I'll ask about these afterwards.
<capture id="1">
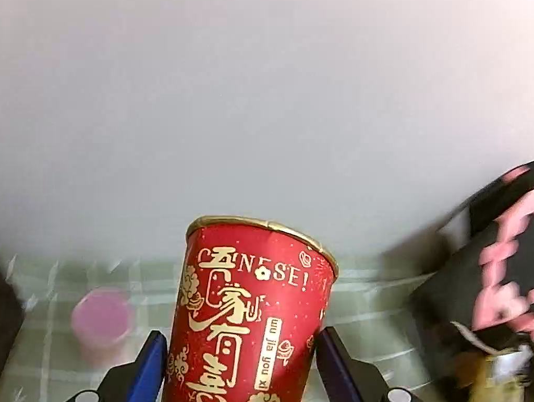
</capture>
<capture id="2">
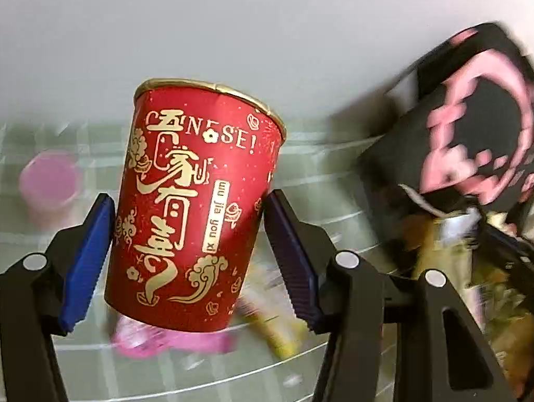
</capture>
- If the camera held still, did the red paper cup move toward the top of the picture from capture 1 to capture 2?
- Yes
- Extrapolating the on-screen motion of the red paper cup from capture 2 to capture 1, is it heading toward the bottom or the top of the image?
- The bottom
